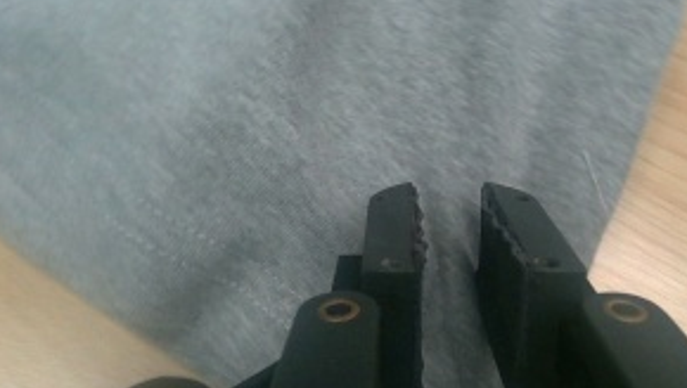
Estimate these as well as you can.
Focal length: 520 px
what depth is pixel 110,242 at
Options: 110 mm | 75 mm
110 mm

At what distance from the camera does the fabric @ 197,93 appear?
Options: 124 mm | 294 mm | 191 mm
124 mm

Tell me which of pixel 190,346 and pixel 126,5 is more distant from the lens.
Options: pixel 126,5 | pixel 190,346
pixel 126,5

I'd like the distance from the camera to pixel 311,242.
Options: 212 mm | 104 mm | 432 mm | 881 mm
104 mm

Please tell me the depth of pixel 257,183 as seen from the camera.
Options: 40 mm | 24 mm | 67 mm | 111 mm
111 mm

